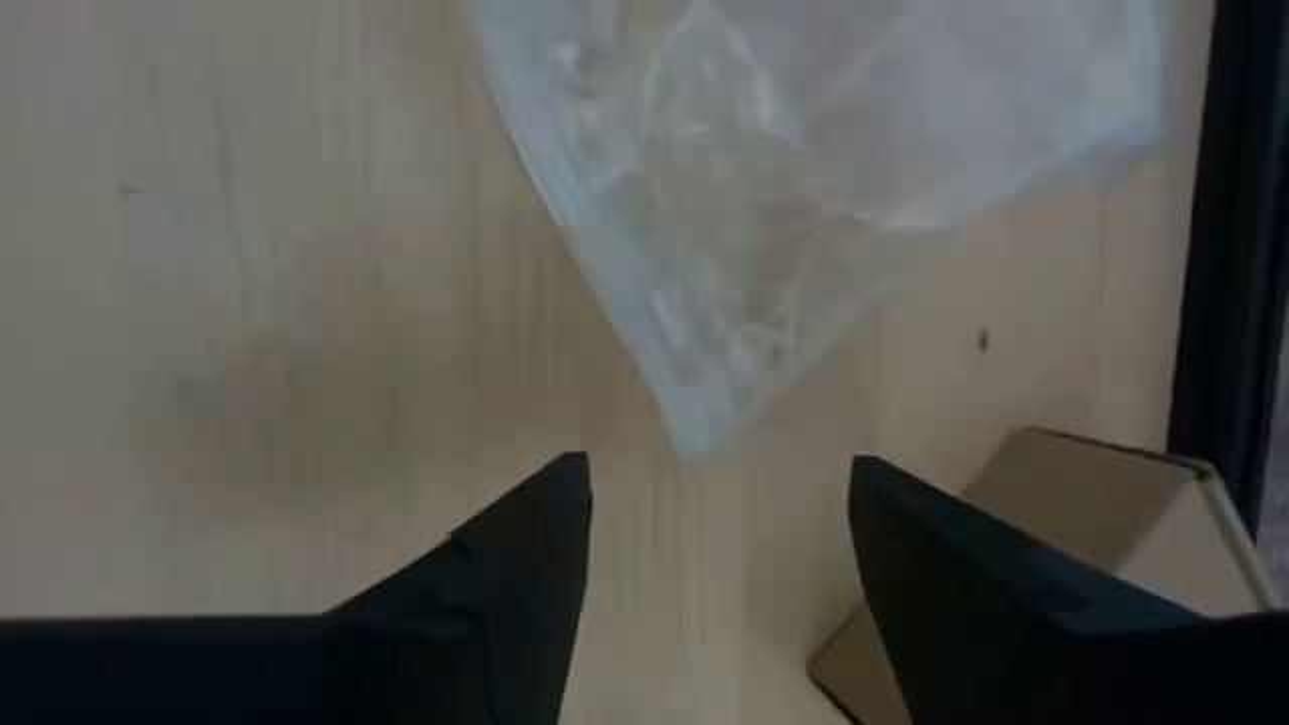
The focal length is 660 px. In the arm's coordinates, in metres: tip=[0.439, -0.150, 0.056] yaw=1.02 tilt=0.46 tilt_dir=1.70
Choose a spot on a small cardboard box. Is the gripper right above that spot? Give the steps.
Small cardboard box: pixel (1124, 504)
Spot straight below the gripper: (612, 421)
Gap right in the image ≈ 0.122 m
Gap up in the image ≈ -0.021 m
Image right, in the arm's axes = (cos(yaw), sin(yaw)) = (cos(1.02), sin(1.02)) = (0.523, 0.852)
Image up, in the arm's axes = (-sin(yaw), cos(yaw)) = (-0.852, 0.523)
Move = gap right × image right + gap up × image up = 0.122 × (0.523, 0.852) + (-0.021) × (-0.852, 0.523) = (0.082, 0.093) m
Target = tip + move = (0.439, -0.150) + (0.082, 0.093) = (0.521, -0.057) m
Distance to move = √(0.082² + 0.093²) = 0.124 m
Lined up (within 0.02 m)? 0.124 ≥ 0.02, so no
